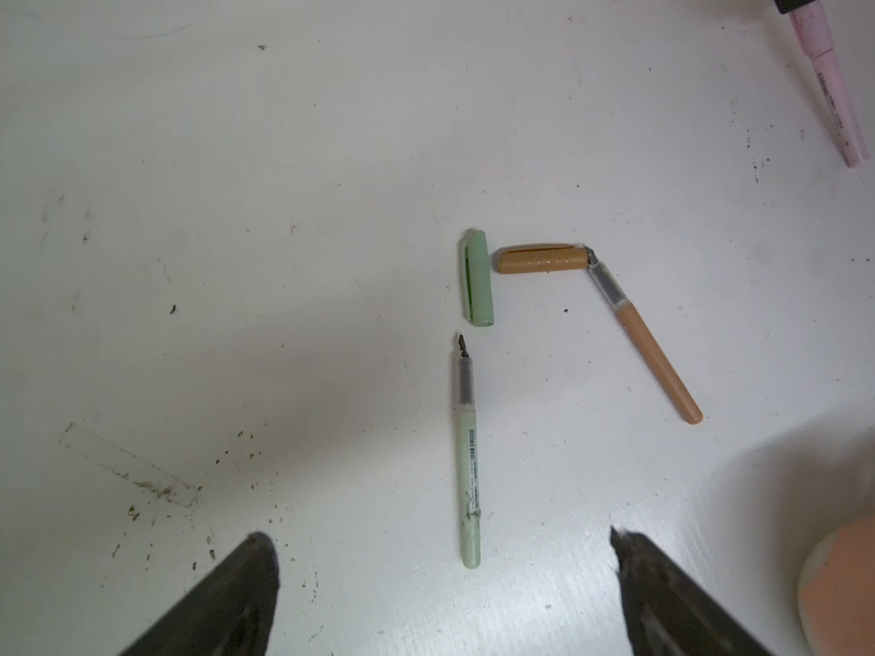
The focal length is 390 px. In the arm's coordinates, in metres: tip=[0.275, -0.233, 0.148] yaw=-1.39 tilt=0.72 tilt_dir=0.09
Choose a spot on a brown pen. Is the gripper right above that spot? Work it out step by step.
Brown pen: at (654, 355)
Where the gripper would land: (426, 491)
Gap right in the image ≈ 0.142 m
Gap up in the image ≈ 0.075 m
Image right, in the arm's axes = (cos(yaw), sin(yaw)) = (cos(-1.39), sin(-1.39)) = (0.180, -0.984)
Image up, in the arm's axes = (-sin(yaw), cos(yaw)) = (0.984, 0.180)
Move = gap right × image right + gap up × image up = 0.142 × (0.180, -0.984) + 0.075 × (0.984, 0.180) = (0.099, -0.126) m
Goal = tip + move = (0.275, -0.233) + (0.099, -0.126) = (0.374, -0.359) m
Distance to move = √(0.099² + (-0.126)²) = 0.160 m
Lined up (within 0.02 m)? 0.160 ≥ 0.02, so no
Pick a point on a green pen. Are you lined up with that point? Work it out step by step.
Green pen: at (469, 470)
Where the gripper would land: (426, 491)
Gap right in the image ≈ 0.025 m
Gap up in the image ≈ 0.011 m
Image right, in the arm's axes = (cos(yaw), sin(yaw)) = (cos(-1.39), sin(-1.39)) = (0.180, -0.984)
Image up, in the arm's axes = (-sin(yaw), cos(yaw)) = (0.984, 0.180)
Move = gap right × image right + gap up × image up = 0.025 × (0.180, -0.984) + 0.011 × (0.984, 0.180) = (0.015, -0.023) m
Goal = tip + move = (0.275, -0.233) + (0.015, -0.023) = (0.290, -0.256) m
Distance to move = √(0.015² + (-0.023)²) = 0.027 m
Lined up (within 0.02 m)? 0.027 ≥ 0.02, so no
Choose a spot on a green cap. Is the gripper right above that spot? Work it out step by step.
Green cap: at (478, 277)
Where the gripper would land: (426, 491)
Gap right in the image ≈ 0.031 m
Gap up in the image ≈ 0.120 m
Image right, in the arm's axes = (cos(yaw), sin(yaw)) = (cos(-1.39), sin(-1.39)) = (0.180, -0.984)
Image up, in the arm's axes = (-sin(yaw), cos(yaw)) = (0.984, 0.180)
Move = gap right × image right + gap up × image up = 0.031 × (0.180, -0.984) + 0.120 × (0.984, 0.180) = (0.124, -0.009) m
Goal = tip + move = (0.275, -0.233) + (0.124, -0.009) = (0.399, -0.242) m
Distance to move = √(0.124² + (-0.009)²) = 0.124 m
Lined up (within 0.02 m)? 0.124 ≥ 0.02, so no
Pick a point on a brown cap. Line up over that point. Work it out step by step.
Brown cap: at (541, 257)
Where the gripper would land: (426, 491)
Gap right in the image ≈ 0.071 m
Gap up in the image ≈ 0.133 m
Image right, in the arm's axes = (cos(yaw), sin(yaw)) = (cos(-1.39), sin(-1.39)) = (0.180, -0.984)
Image up, in the arm's axes = (-sin(yaw), cos(yaw)) = (0.984, 0.180)
Move = gap right × image right + gap up × image up = 0.071 × (0.180, -0.984) + 0.133 × (0.984, 0.180) = (0.144, -0.046) m
Goal = tip + move = (0.275, -0.233) + (0.144, -0.046) = (0.419, -0.279) m
Distance to move = √(0.144² + (-0.046)²) = 0.151 m
Lined up before the move (within 0.02 m)? 0.151 ≥ 0.02, so no
